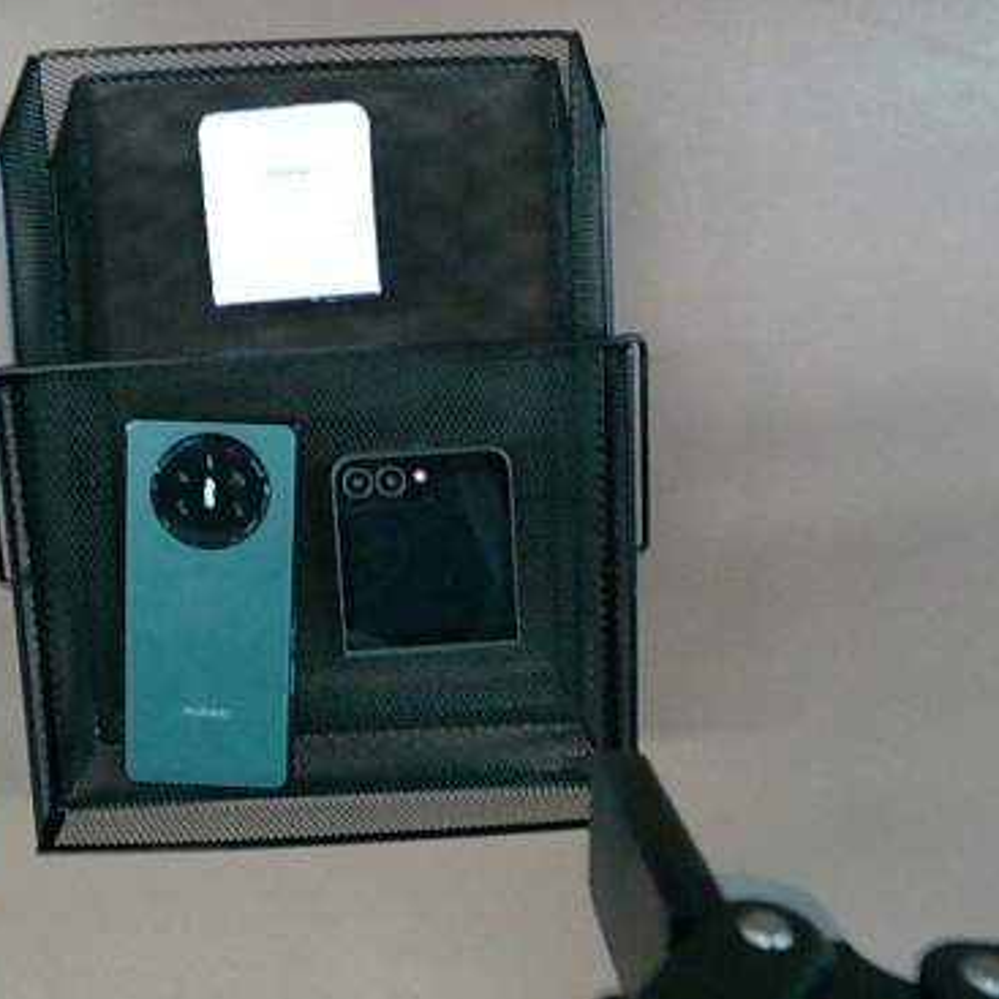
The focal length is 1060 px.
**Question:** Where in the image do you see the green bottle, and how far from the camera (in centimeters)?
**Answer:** Can't see any green bottle

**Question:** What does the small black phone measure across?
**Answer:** Roughly 7.4 centimeters

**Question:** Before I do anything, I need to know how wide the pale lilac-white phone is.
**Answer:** Roughly 8.6 centimeters

